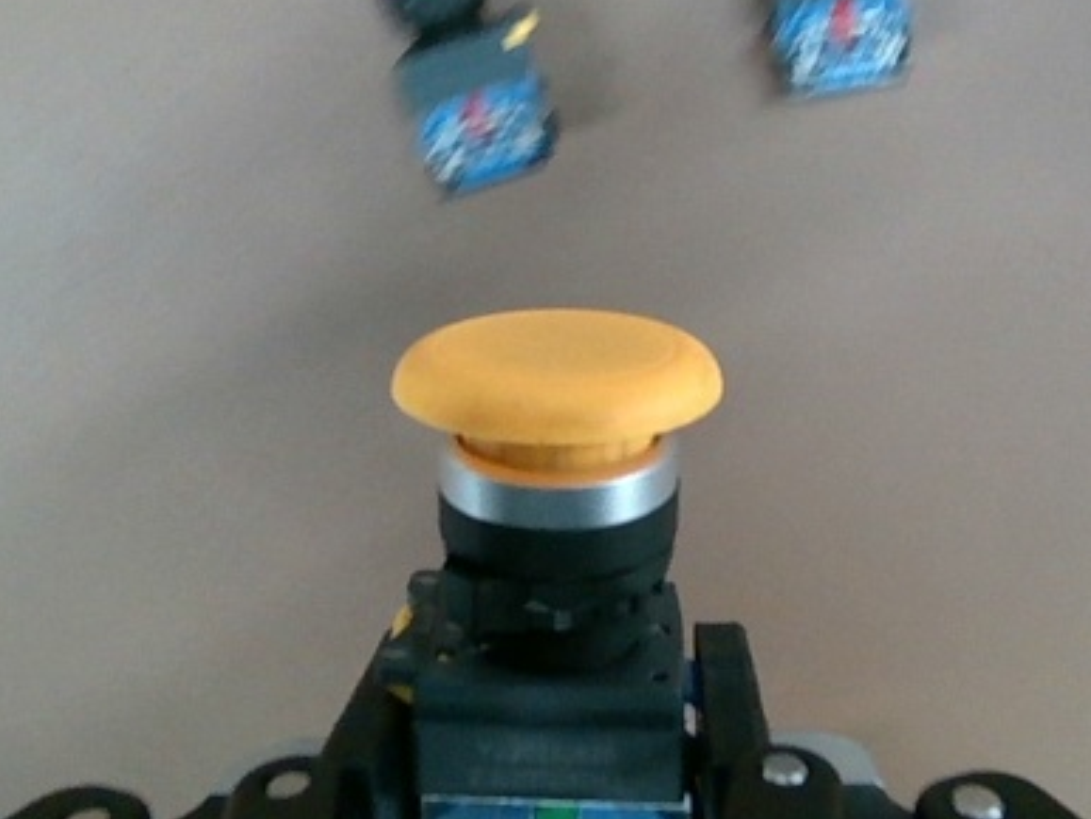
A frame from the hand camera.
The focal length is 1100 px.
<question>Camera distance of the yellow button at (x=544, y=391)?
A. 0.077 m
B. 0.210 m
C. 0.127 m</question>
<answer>C. 0.127 m</answer>
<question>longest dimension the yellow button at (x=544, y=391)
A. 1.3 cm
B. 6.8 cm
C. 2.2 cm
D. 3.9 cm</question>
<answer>D. 3.9 cm</answer>
